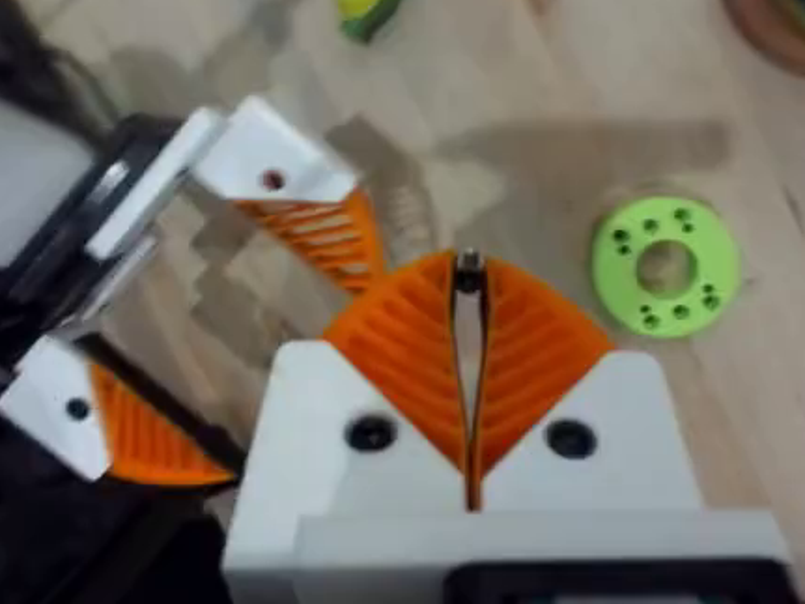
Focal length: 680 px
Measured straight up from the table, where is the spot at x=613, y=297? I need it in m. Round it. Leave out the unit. 0.02
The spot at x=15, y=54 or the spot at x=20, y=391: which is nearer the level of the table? spot at x=15, y=54
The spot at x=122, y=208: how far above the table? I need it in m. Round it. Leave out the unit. 0.20
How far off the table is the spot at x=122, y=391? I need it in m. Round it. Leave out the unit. 0.19
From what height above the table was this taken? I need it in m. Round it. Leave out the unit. 0.44
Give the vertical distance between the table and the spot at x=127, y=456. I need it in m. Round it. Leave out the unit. 0.19
